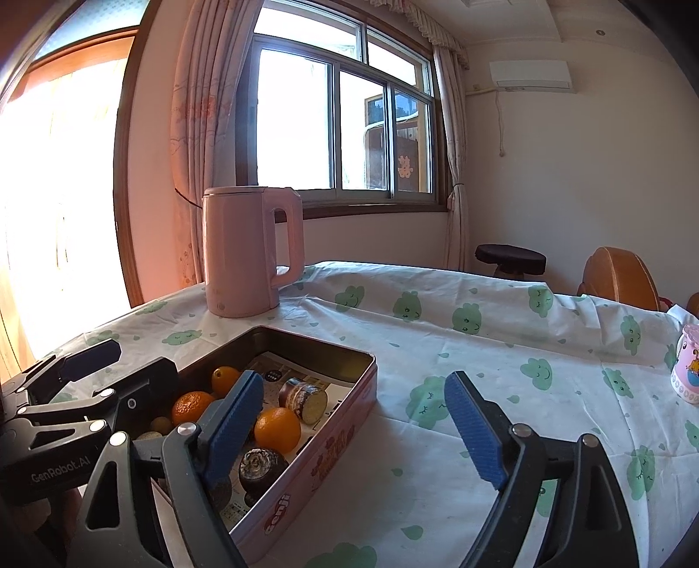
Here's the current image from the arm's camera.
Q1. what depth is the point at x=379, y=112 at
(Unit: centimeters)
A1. Roughly 156.8 centimeters

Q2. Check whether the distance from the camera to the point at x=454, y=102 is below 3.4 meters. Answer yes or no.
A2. Yes

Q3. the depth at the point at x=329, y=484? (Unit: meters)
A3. Roughly 0.157 meters

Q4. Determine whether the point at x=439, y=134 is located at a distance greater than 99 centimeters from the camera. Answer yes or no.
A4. Yes

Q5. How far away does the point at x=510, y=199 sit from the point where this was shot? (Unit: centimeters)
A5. Roughly 199.7 centimeters

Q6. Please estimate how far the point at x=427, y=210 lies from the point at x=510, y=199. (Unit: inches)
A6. Roughly 33.3 inches

